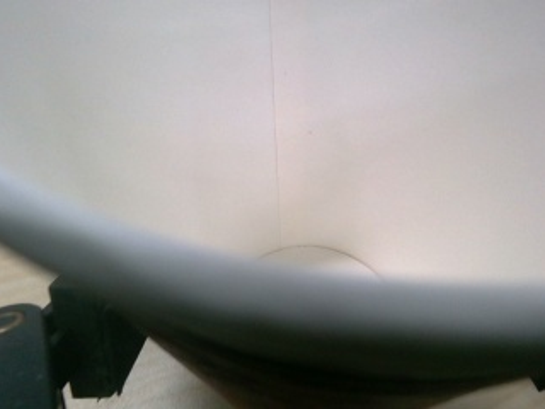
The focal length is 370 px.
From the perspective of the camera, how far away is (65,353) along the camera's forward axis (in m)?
0.07

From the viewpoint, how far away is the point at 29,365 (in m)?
0.05

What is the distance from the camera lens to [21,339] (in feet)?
0.19

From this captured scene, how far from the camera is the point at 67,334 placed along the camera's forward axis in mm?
65

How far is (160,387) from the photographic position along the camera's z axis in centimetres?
10.4

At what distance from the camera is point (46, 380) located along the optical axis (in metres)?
0.05

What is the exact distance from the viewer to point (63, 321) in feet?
0.21
